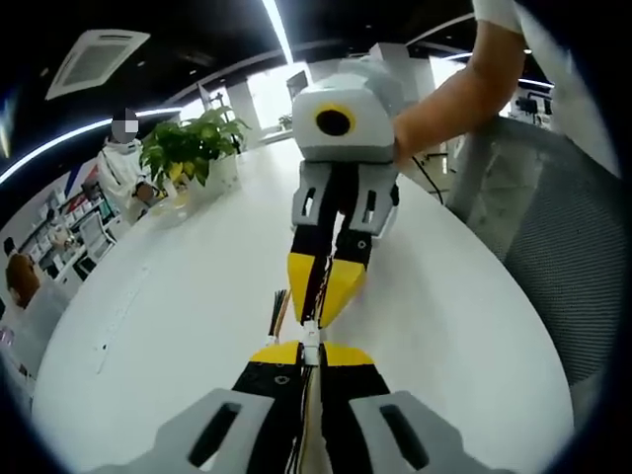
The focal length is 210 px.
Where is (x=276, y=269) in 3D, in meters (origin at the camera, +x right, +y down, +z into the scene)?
(-0.048, 0.030, 0.261)

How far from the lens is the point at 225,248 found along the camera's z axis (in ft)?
1.097

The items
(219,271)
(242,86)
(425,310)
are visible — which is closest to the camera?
(425,310)

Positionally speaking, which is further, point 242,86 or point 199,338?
point 242,86

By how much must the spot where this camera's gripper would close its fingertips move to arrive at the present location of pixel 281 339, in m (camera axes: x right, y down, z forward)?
(-0.026, 0.034, 0.050)

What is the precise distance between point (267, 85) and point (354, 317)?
5056 millimetres

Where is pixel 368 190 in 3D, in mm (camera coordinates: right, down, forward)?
(40, -41, 145)

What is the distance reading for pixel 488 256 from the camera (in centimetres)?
18.5

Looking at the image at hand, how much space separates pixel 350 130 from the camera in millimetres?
124

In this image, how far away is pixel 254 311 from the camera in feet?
0.687

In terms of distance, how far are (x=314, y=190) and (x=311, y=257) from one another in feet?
0.185

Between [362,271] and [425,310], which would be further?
[425,310]

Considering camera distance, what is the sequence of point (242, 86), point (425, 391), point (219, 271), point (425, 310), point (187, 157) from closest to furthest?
point (425, 391) < point (425, 310) < point (219, 271) < point (187, 157) < point (242, 86)

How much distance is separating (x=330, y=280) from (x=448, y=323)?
11.6 centimetres

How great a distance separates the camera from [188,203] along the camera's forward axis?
58.2 cm

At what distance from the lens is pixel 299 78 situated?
2.110 meters

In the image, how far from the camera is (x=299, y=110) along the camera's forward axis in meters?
0.121

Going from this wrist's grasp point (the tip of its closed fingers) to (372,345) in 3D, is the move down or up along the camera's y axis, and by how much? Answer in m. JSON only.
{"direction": "down", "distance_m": 0.030}

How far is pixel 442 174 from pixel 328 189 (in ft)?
9.318

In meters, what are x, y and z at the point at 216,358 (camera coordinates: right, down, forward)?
(-0.094, 0.110, 0.165)

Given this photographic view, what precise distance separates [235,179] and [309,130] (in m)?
0.576

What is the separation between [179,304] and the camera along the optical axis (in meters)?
0.241

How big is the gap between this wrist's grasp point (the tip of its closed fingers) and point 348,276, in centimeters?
4.0

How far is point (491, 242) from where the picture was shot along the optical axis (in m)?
0.207

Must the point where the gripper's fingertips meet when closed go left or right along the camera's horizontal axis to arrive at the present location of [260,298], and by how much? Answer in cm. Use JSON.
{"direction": "left", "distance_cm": 5.7}

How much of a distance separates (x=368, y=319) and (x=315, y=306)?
6.4 cm
